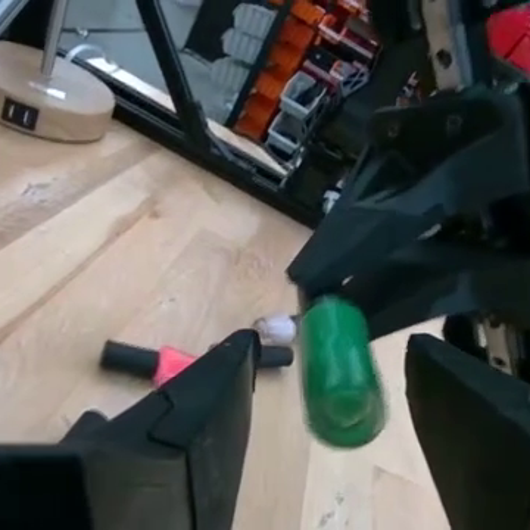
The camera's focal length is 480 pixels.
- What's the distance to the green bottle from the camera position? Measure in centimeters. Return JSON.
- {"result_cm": 9.9}
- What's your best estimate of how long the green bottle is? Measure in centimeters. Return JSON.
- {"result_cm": 3.8}
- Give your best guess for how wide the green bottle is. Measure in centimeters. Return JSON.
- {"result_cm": 1.7}
